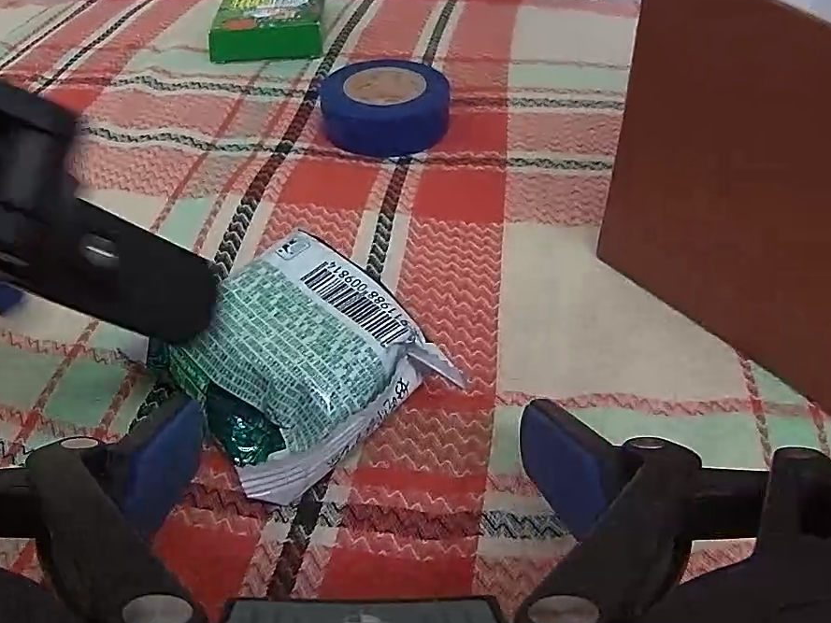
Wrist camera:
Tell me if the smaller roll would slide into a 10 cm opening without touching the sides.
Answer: yes
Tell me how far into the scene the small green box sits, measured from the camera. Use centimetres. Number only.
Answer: 33.0
